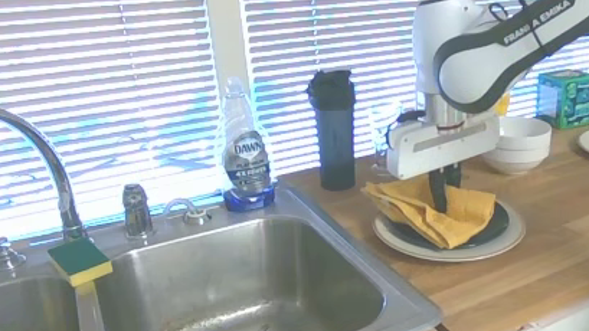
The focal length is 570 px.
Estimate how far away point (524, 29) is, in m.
0.657
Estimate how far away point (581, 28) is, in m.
0.633
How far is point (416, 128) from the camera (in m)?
0.855
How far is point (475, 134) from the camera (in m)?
0.915
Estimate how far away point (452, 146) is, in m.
0.900
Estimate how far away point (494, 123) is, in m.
0.921
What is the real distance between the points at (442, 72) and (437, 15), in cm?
11.4
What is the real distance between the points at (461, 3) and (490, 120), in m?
0.206
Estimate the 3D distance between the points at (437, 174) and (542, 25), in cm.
32.5
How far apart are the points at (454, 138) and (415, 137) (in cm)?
7.5
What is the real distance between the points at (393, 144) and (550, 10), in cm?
30.3
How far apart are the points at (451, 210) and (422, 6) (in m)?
0.338
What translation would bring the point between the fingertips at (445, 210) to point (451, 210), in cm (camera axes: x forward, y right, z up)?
-0.9, 0.8, 0.0
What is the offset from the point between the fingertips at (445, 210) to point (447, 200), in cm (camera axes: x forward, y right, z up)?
-2.3, -0.1, 1.7
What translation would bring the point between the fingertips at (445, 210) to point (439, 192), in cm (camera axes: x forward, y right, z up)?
-3.1, -1.4, 3.1
